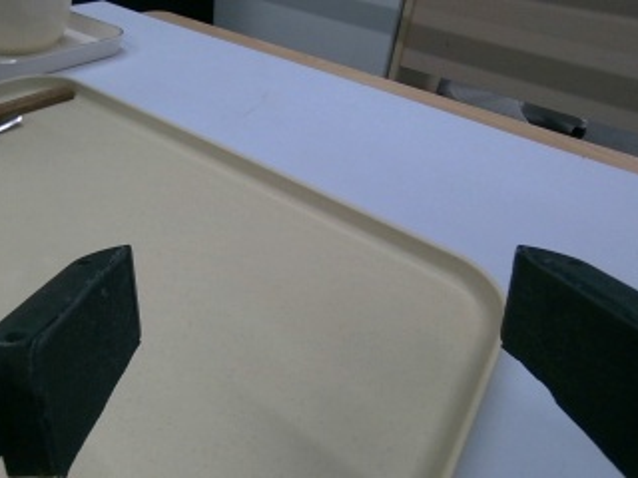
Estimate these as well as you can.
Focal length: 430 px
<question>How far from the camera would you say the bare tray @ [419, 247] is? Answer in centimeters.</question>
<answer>23.2 cm</answer>
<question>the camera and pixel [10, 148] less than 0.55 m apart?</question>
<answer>yes</answer>
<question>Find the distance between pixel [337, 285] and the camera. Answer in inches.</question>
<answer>8.4 in</answer>
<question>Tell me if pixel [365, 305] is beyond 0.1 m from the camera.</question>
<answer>yes</answer>
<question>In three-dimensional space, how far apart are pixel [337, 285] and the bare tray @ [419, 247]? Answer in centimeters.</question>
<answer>5.1 cm</answer>
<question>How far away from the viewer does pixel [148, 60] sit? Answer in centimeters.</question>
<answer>41.9 cm</answer>
